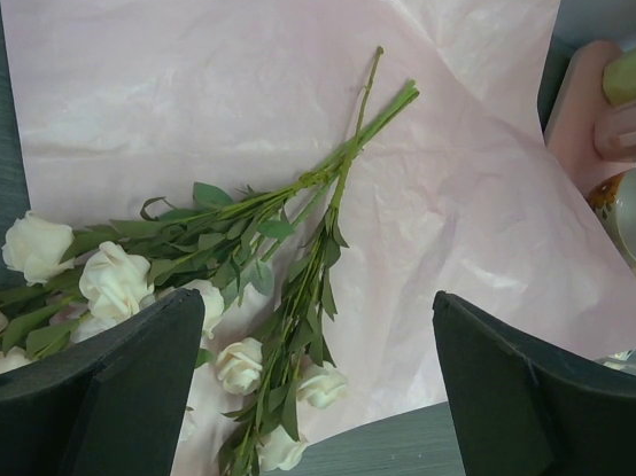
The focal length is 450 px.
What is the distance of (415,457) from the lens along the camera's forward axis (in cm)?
45.4

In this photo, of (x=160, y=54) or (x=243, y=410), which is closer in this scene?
(x=243, y=410)

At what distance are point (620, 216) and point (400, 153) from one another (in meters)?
0.265

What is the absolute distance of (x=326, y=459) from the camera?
1.340 feet

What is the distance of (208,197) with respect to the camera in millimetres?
375

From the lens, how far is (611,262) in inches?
18.36

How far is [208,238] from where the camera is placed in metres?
0.325

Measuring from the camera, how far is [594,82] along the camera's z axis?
1.995 feet

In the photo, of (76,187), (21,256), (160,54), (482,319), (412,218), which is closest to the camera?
(482,319)

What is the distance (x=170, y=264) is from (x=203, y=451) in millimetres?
161

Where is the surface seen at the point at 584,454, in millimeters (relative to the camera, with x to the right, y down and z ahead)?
(39, 31, 63)

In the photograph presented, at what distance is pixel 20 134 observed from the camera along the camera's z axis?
0.319m

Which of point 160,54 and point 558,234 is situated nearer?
point 160,54

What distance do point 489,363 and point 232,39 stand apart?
1.236 ft

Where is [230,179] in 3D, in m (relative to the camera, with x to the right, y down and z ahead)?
(-0.075, -0.050, 0.389)

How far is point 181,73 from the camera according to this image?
0.376 m

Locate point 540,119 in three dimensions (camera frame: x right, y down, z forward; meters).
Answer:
(0.295, -0.157, 0.590)

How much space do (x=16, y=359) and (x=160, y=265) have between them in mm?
93

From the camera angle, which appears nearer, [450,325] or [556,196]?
[450,325]

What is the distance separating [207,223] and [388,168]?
0.217m

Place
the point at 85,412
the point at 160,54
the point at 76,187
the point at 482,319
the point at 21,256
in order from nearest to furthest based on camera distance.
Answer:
the point at 85,412 → the point at 482,319 → the point at 21,256 → the point at 76,187 → the point at 160,54

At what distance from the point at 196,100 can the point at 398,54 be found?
0.235 m

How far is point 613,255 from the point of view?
470 mm
